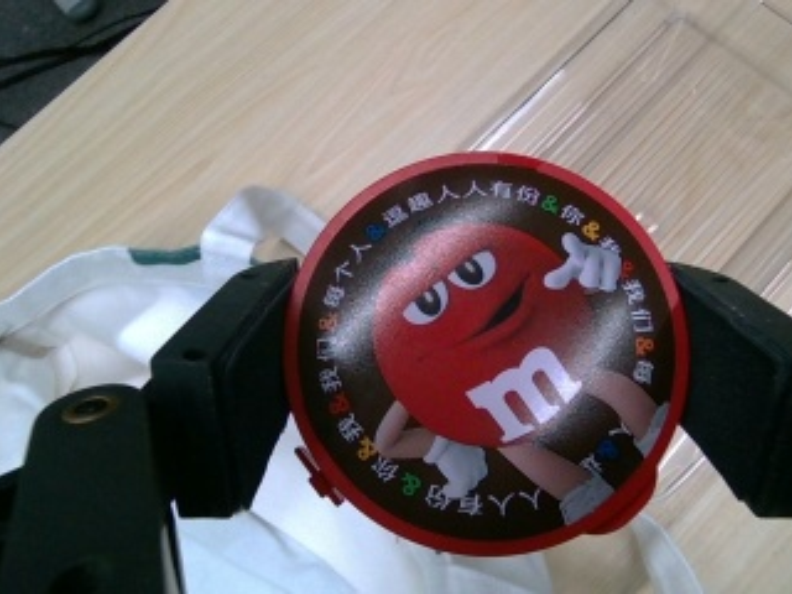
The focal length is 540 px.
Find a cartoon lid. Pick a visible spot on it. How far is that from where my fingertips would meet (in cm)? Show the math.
Where the fingertips would meet: pixel (491, 306), depth ≈ 11.2 cm
Cartoon lid: pixel (488, 330), depth ≈ 8.7 cm
Ahead = object depth − fingertip depth = 8.7 − 11.2 = -2.5 cm
Right of the fingertips ≈ -0.2 cm
Down from the fingertips ≈ 0.3 cm
Distance = √(ahead² + right² + down²) = √((-2.5)² + (-0.2)² + 0.3²) = 2.5 cm
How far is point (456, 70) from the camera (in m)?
0.34
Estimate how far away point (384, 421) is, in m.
0.09
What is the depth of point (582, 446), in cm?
8.6
